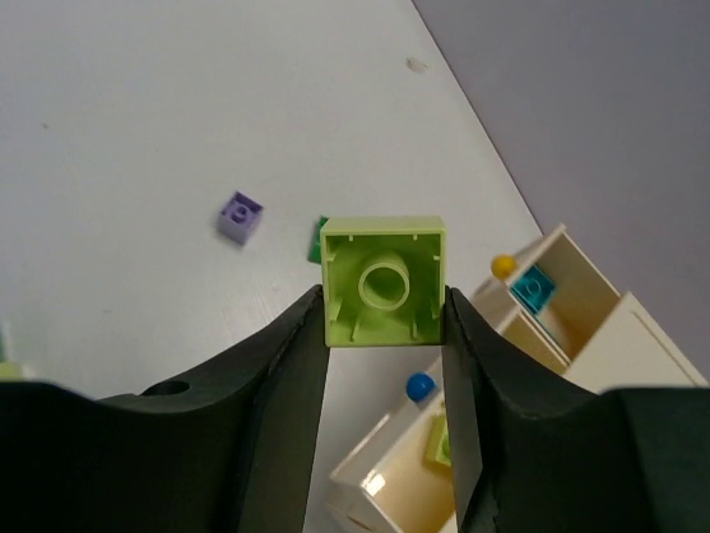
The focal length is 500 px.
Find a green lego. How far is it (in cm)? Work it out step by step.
Position in the image: (384, 263)
Edges: (382, 217), (382, 344)
Apparent span = 344 - 217 = 127 px
Real span ≈ 3.7 cm
Distance = focal length × real span / apparent span = 500 × 3.7 / 127 = 14.6 cm
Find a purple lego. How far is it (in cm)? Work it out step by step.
Position in the image: (239, 218)
Edges: (228, 236), (251, 199)
Apparent span = √((251 - 228)² + (236 - 199)²) = 44 px
Real span ≈ 4.4 cm
Distance = focal length × real span / apparent span = 500 × 4.4 / 44 = 50.0 cm
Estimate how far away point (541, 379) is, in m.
0.081
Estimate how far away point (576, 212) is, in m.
0.602
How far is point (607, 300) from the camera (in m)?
0.370
